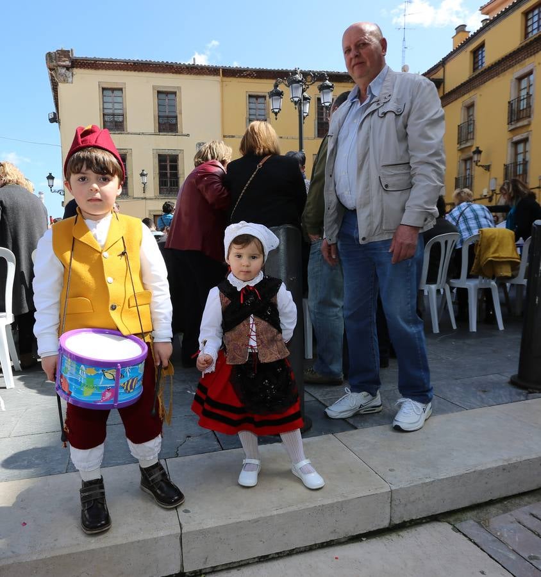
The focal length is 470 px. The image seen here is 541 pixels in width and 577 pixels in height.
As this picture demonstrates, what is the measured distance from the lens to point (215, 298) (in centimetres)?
203

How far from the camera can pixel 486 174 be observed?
2133cm

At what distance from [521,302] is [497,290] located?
131cm

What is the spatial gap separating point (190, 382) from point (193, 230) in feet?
3.87

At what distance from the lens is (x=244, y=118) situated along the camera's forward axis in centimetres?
2381

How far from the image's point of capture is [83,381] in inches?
62.5

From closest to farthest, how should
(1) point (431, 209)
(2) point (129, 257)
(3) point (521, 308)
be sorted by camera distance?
(2) point (129, 257) → (1) point (431, 209) → (3) point (521, 308)

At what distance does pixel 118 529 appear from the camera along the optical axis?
1705 millimetres

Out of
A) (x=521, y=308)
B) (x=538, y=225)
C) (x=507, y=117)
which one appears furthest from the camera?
(x=507, y=117)

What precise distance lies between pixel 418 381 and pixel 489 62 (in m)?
23.8

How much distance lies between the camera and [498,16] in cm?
2056

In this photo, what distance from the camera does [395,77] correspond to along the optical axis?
250 cm

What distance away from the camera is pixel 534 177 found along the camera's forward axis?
60.8ft

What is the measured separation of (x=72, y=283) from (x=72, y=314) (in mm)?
120

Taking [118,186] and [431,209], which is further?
[431,209]

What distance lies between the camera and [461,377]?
138 inches

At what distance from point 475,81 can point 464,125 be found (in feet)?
6.61

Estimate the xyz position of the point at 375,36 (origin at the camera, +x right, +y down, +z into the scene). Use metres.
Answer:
(0.57, -1.35, 2.50)

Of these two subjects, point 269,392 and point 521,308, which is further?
point 521,308

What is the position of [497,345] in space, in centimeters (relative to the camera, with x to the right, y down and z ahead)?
(219, 55, 451)

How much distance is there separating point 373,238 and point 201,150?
71.3 inches

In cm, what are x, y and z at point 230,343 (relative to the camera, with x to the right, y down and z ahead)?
(-17, 24, 199)

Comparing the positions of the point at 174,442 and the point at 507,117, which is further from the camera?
the point at 507,117
